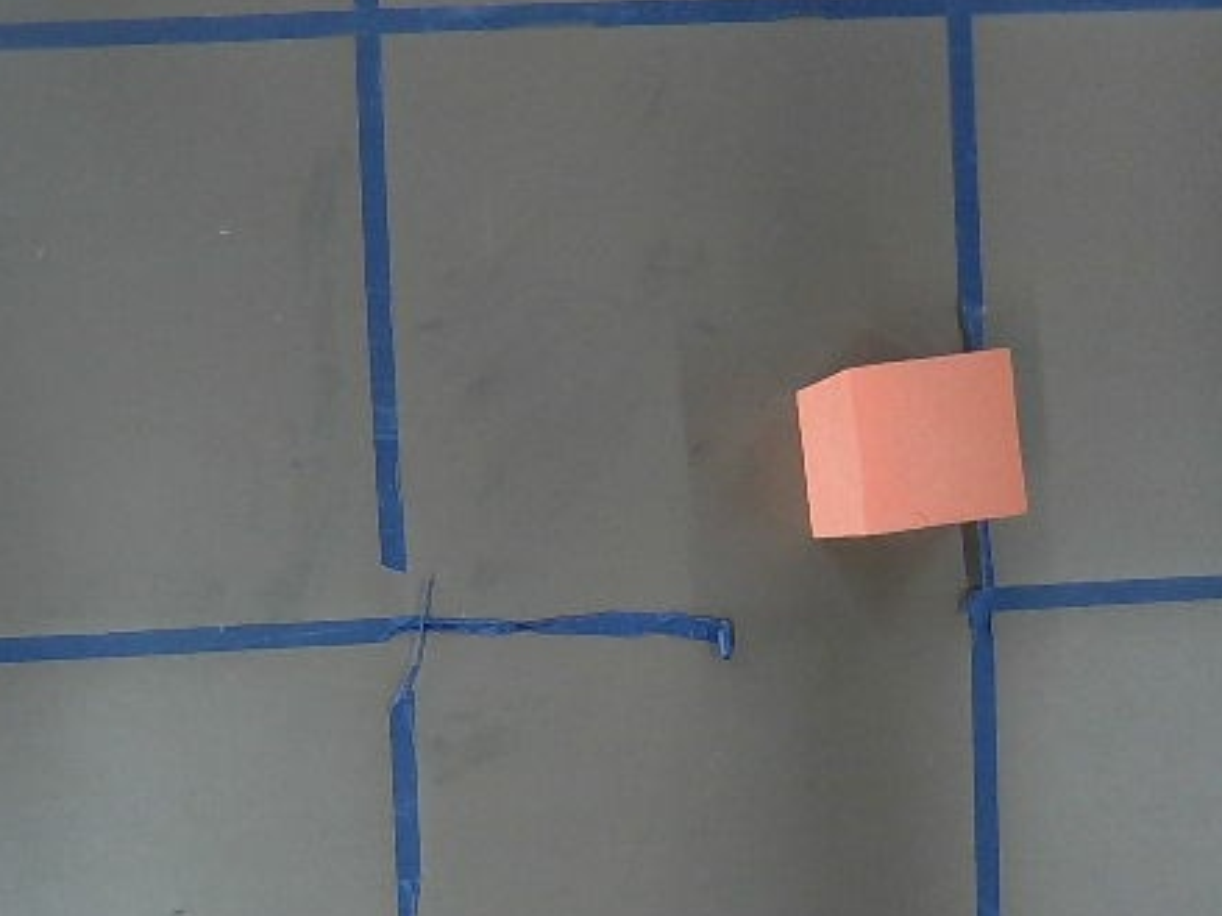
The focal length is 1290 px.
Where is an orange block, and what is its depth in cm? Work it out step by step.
Pixel: (914, 444)
Edges: (803, 459), (1018, 432)
Size in pixels = √((1018 − 803)² + (459 − 432)²) = 217 px
Actual size ≈ 7.9 cm
Distance from the camera = focal length × actual size / size in pixels = 1290 × 7.9 / 217 = 47.0 cm
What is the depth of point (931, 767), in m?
0.525
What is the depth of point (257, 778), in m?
0.515
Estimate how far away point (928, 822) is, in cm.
52.6
